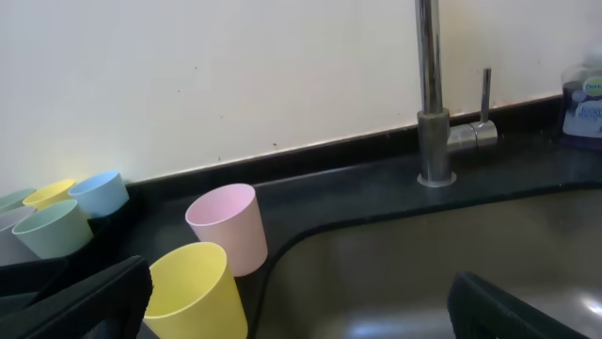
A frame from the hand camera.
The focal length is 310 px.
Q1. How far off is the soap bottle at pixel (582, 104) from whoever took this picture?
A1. 37.5 cm

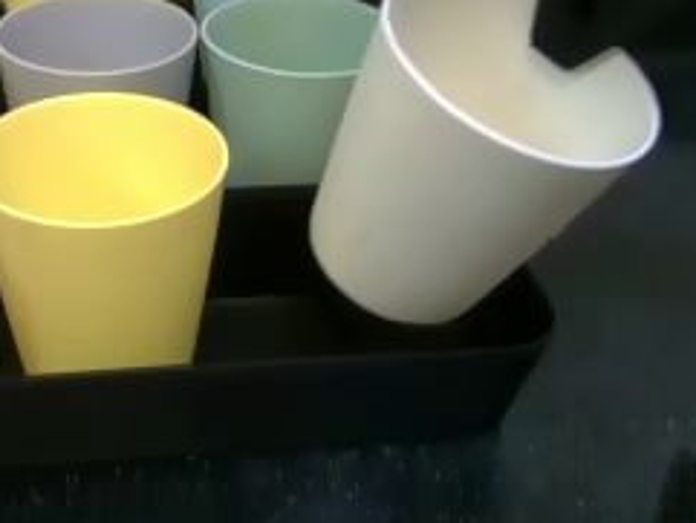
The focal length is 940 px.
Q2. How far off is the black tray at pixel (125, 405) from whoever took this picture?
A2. 26.6 cm

